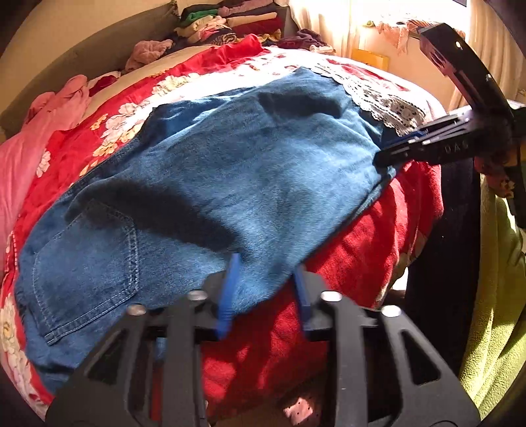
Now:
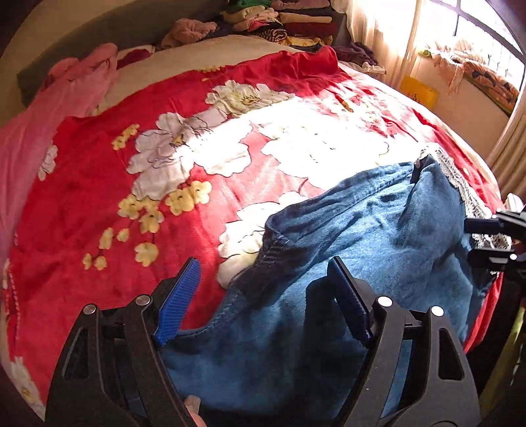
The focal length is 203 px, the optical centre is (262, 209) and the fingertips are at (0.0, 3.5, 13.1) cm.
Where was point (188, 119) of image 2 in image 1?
[139, 104]
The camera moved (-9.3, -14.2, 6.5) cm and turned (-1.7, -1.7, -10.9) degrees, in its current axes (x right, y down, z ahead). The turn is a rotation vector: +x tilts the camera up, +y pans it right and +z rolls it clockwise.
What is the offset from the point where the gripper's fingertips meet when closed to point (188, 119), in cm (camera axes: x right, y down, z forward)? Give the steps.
In image 1: (139, 104)
Lens distortion: too large to triangulate
Depth by eye ~ 25.7 cm
Right of the camera ~ -10.6 cm
Down from the camera ~ -13.0 cm
From the fingertips = (right, down, depth) - fingertips = (-10.6, -13.0, 25.7) - (0.0, 3.5, 13.1) = (-10.6, -16.5, 12.6) cm
If I closed now, would that point be between the fingertips? no
